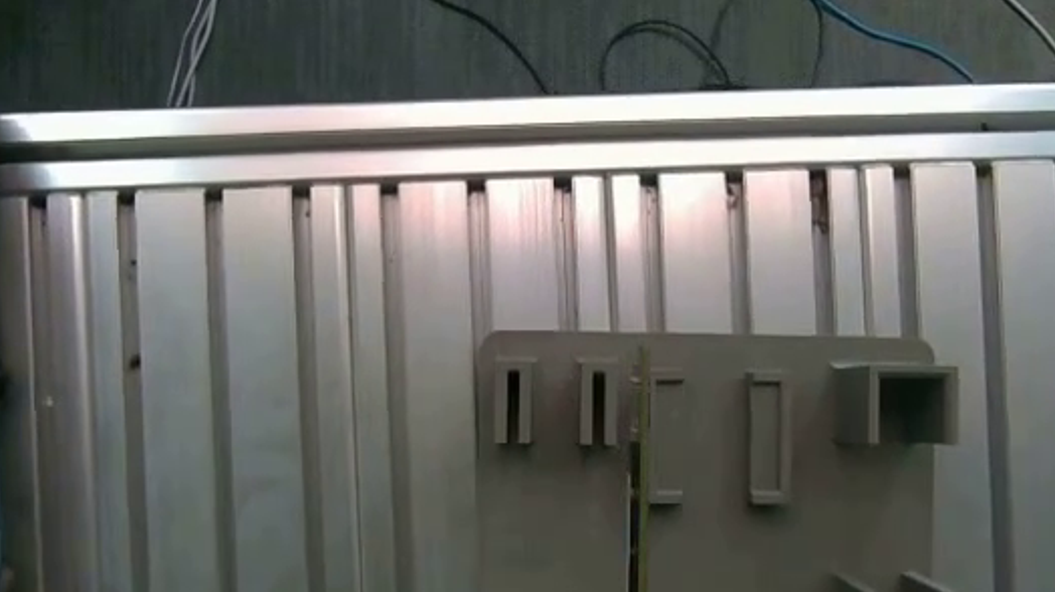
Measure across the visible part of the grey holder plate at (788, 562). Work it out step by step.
Physical span ≈ 20.3 cm
Edge pixels: (482, 543), (929, 543)
Apparent span = 929 − 482 = 447 px
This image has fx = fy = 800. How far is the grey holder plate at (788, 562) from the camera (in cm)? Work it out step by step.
Depth = focal length × physical span ÷ apparent span = 800 × 20.3 ÷ 447 = 36.3 cm
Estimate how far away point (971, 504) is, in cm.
37.1
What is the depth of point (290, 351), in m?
0.362
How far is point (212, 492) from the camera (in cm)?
36.0
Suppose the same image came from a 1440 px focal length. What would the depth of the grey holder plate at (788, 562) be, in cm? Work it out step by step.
Depth = focal length × physical span ÷ apparent span = 1440 × 20.3 ÷ 447 = 65.4 cm
